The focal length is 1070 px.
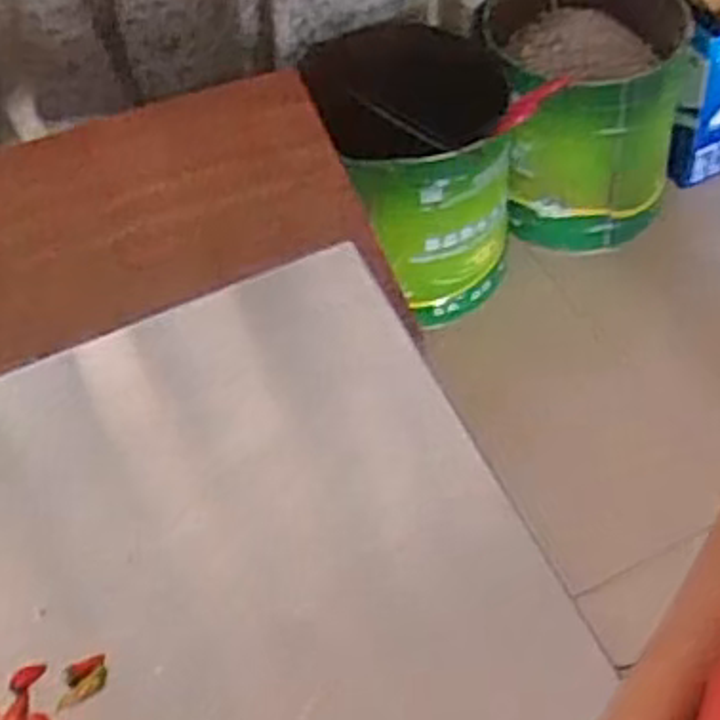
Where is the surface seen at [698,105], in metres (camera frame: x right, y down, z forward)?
(0.447, -0.336, 1.391)

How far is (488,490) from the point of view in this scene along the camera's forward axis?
1.809 ft

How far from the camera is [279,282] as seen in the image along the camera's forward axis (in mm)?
660

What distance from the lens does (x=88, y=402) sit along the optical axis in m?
0.614

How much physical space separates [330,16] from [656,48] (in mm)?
439

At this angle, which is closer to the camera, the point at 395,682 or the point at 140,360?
the point at 395,682

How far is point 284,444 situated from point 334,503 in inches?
1.87

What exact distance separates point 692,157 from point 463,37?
14.48 inches

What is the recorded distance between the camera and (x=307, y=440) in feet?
1.979

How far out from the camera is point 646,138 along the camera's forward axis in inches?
52.78

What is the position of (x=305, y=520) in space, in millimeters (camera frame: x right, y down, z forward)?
(-29, 86, 573)

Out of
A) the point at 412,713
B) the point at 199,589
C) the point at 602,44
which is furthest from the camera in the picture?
the point at 602,44

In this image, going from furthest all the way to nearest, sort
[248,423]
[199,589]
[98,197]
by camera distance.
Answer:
[98,197] > [248,423] > [199,589]

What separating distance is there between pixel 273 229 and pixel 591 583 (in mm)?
517

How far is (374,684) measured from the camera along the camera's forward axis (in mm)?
503

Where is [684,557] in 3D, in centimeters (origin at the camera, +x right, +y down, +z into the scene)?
(36.5, 22.2, 118.0)

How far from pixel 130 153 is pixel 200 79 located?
0.249 metres

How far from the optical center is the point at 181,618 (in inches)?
21.15

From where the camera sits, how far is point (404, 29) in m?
1.328

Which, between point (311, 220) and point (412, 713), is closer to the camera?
point (412, 713)

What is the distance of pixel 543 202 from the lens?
1.395 m

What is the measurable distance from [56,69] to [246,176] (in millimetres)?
294

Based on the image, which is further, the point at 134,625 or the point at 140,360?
the point at 140,360
